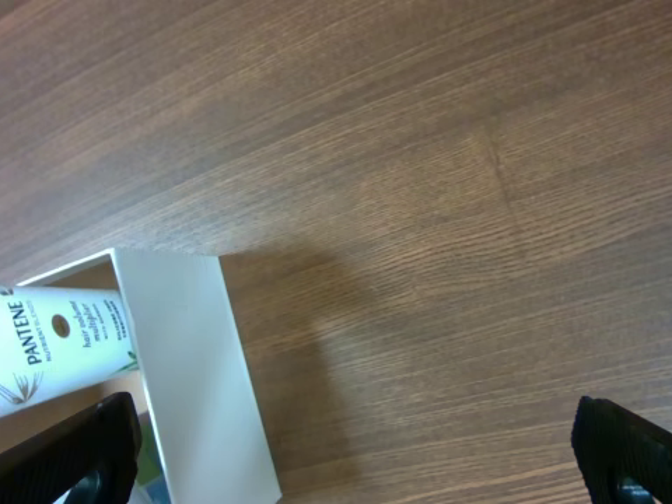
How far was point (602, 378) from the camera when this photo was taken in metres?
0.267

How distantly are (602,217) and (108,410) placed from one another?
0.933 feet

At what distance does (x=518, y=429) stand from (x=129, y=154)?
0.366 metres

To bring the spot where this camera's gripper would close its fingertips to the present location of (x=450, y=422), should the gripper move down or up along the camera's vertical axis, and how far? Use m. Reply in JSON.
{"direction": "down", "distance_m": 0.078}

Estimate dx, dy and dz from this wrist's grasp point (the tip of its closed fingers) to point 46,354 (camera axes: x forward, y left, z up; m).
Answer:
(0.129, 0.143, -0.014)

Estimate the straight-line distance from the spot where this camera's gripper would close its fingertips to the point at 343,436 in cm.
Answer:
24.3

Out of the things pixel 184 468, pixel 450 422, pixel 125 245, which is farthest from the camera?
pixel 125 245

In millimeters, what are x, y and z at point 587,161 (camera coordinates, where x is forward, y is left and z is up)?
(277, -160, 58)

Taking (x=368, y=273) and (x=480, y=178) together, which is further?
(x=368, y=273)

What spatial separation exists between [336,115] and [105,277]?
18.9cm

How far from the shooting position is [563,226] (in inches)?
11.00

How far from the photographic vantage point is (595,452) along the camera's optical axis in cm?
8.4

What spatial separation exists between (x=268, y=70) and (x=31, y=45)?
0.247 meters

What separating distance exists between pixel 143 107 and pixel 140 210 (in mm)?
88

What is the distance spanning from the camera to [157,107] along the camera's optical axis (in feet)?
1.266

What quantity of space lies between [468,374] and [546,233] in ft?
0.345

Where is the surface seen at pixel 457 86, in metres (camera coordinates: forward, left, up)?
(0.307, -0.084, 0.114)

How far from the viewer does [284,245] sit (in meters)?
0.341

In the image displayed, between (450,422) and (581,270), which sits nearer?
(581,270)

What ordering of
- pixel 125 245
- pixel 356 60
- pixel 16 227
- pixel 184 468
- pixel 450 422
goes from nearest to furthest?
pixel 184 468 → pixel 450 422 → pixel 356 60 → pixel 125 245 → pixel 16 227

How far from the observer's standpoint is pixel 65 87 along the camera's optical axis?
1.377ft

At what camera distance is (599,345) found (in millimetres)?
269

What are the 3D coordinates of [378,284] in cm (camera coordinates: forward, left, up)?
(31.6, -3.0, -2.3)

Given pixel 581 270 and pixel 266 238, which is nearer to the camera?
pixel 581 270

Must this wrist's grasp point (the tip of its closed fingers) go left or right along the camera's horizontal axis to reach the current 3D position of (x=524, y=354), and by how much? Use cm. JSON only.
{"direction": "right", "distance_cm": 11.4}

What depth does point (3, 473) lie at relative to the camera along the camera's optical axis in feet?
0.211

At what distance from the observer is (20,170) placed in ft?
1.414
